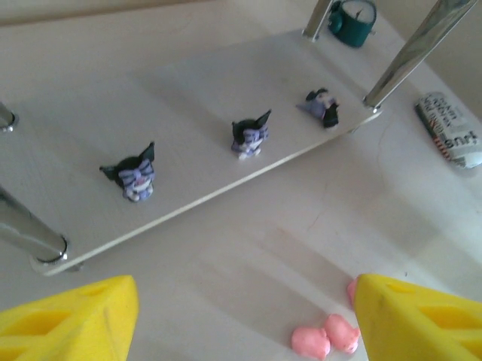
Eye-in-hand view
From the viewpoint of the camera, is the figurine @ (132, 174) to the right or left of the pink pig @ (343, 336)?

Left

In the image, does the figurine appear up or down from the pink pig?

Up

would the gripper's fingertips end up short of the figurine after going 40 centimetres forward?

No

